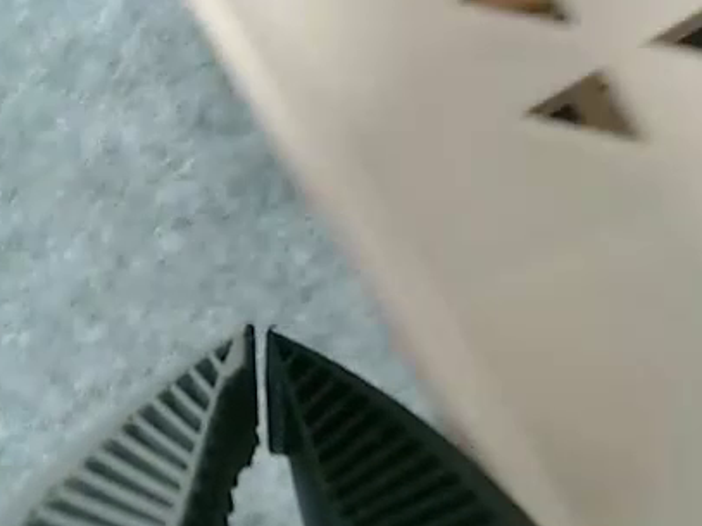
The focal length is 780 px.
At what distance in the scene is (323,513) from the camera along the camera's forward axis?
93mm

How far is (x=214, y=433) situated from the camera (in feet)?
0.35

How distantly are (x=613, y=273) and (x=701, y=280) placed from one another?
13 millimetres

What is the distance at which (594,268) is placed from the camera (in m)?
0.13

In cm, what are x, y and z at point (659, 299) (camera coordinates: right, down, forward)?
(4.9, 0.6, 12.8)

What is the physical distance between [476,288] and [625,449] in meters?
0.04

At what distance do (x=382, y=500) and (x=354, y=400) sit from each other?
2.1 cm

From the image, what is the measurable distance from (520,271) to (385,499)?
5.2 cm

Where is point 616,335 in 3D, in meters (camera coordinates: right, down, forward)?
(0.043, 0.012, 0.129)

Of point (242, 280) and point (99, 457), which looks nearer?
point (99, 457)

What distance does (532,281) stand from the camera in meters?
0.13

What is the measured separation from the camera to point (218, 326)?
0.565ft

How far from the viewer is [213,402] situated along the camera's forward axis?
11.0 centimetres

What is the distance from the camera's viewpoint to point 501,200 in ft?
0.43

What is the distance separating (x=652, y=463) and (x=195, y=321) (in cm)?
9.5

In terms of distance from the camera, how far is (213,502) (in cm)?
10.0

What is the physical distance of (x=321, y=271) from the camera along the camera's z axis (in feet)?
0.55

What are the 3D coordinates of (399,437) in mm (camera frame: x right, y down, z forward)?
(6, 23, 104)

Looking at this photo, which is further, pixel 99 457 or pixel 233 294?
pixel 233 294
